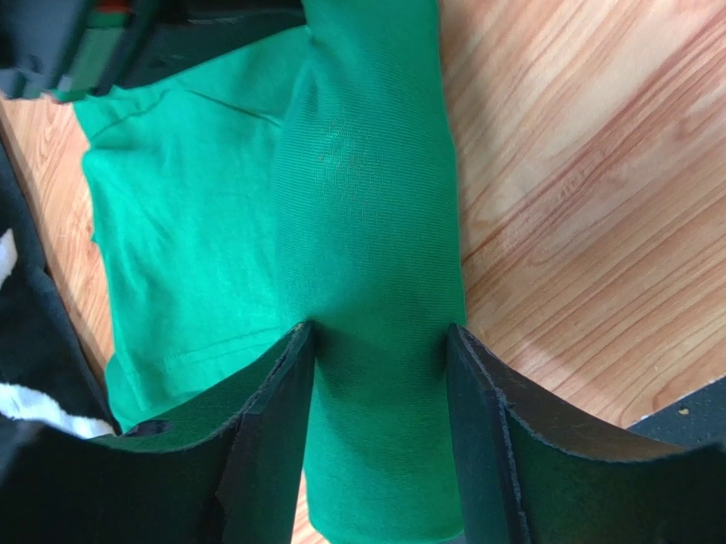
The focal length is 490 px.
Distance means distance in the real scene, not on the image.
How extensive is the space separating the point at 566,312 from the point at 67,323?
1.293 ft

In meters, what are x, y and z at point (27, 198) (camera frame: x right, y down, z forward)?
(-0.290, -0.064, 0.434)

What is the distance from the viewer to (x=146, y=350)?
0.26 m

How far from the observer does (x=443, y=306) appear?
14.5 centimetres

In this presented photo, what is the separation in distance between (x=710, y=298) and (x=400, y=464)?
95 mm

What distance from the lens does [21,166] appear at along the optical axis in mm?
435

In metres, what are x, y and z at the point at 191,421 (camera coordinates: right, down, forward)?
(-0.027, 0.023, 0.077)

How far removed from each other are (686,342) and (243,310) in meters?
0.17

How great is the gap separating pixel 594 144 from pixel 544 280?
1.62 inches

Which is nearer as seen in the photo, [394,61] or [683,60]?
[683,60]

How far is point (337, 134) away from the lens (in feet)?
0.46

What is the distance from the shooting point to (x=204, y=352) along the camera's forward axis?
0.24 m

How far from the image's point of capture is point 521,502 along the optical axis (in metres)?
0.07

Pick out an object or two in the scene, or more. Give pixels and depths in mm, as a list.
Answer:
- thick green roll (382, 431): 146 mm

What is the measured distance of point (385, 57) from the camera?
0.14 meters

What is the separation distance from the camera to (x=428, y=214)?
0.14 meters

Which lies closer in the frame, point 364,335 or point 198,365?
point 364,335

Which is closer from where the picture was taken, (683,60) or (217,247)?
(683,60)
